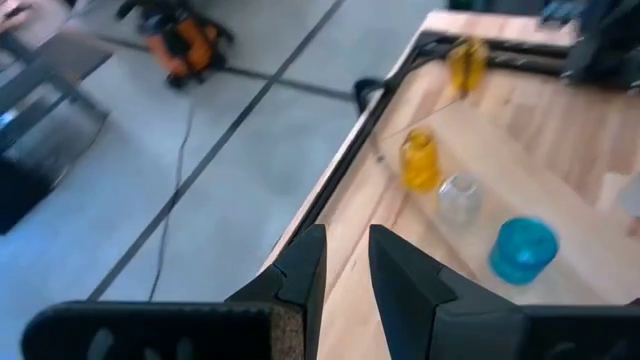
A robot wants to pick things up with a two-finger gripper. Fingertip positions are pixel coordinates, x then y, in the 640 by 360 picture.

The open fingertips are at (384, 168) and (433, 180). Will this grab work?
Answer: No

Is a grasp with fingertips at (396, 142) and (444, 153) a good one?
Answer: Yes

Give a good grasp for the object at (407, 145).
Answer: [[397, 149], [440, 154]]

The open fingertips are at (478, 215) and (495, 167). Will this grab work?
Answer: No

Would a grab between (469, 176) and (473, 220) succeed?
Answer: Yes

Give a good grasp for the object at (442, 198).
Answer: [[428, 191], [493, 202]]

